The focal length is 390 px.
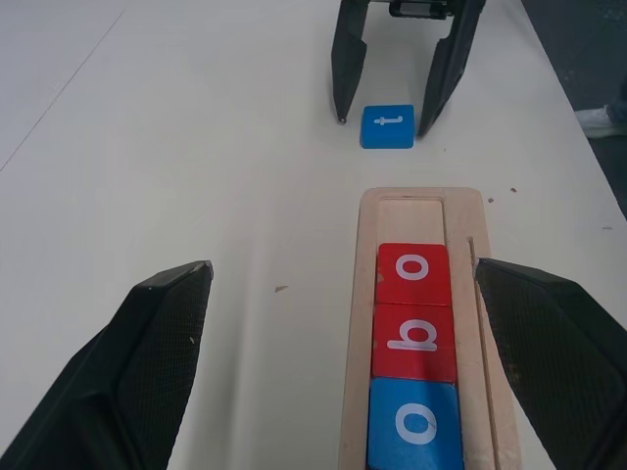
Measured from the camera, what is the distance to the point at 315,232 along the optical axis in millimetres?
194

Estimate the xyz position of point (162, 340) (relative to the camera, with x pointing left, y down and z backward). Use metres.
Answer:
(0.028, 0.019, -0.071)

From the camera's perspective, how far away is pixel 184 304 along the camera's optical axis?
0.279 feet

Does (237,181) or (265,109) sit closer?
(237,181)

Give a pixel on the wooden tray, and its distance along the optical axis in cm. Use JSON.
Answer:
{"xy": [372, 220], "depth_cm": 18.9}

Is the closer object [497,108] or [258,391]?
[258,391]

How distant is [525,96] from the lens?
0.754 feet

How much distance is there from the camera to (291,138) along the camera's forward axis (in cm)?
24.1

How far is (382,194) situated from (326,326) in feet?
0.247

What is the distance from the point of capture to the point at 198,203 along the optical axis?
0.220 metres

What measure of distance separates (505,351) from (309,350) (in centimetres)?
8.5

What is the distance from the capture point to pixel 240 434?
0.142m

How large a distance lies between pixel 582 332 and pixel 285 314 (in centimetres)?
12.1

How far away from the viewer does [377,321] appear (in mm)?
149

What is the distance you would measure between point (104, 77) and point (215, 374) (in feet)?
1.004

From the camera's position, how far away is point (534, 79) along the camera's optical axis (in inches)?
9.37

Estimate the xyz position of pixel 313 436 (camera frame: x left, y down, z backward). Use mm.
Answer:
(0, 71, -137)

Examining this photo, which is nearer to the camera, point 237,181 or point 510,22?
point 237,181
